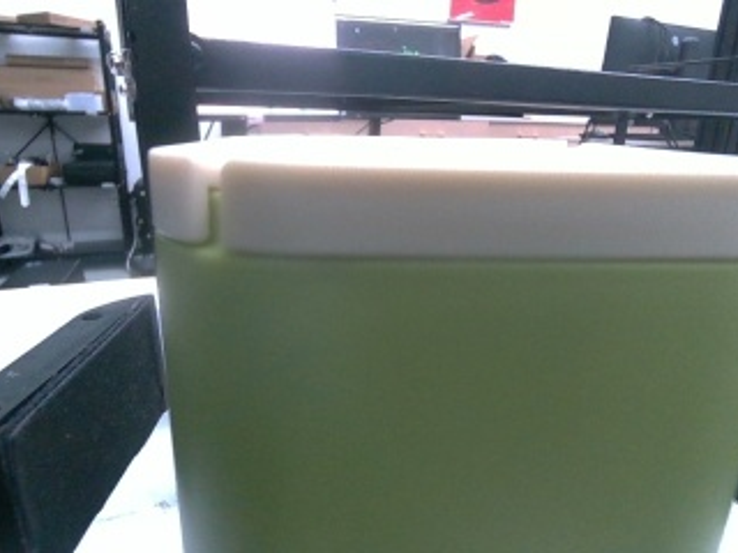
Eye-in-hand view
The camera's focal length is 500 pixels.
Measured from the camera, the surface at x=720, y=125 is 1.272 m away.
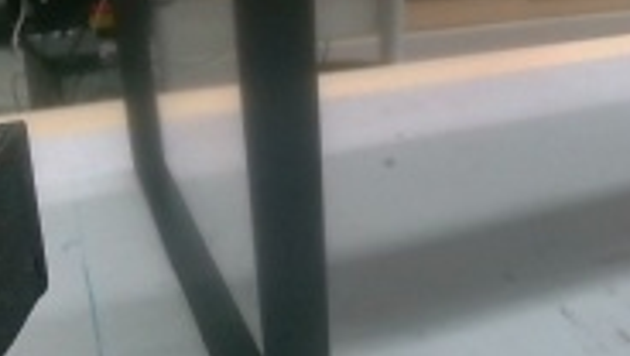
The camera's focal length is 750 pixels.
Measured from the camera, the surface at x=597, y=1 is 2.836 m away.
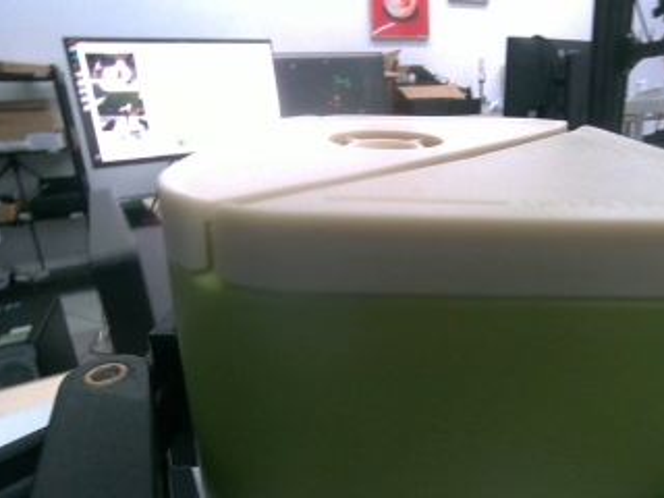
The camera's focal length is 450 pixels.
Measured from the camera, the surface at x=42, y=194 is 2.620 m away.
